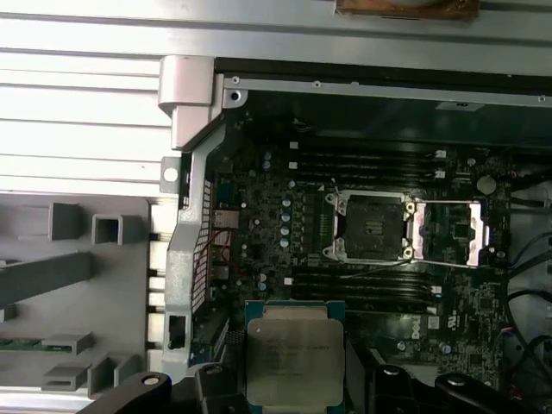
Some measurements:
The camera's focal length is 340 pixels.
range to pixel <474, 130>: 29.2 centimeters.
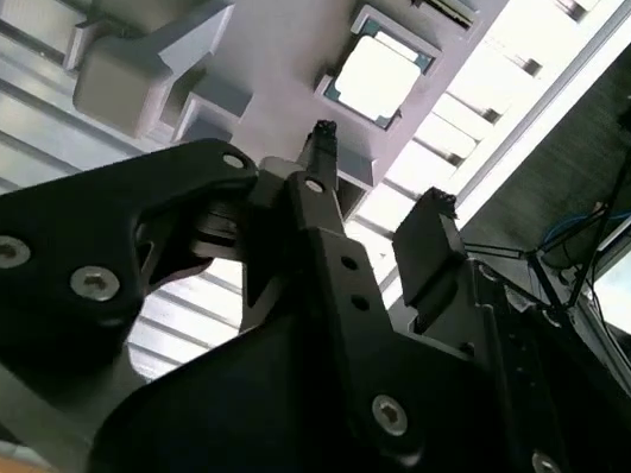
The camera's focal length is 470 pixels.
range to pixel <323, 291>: 8.0 centimeters.
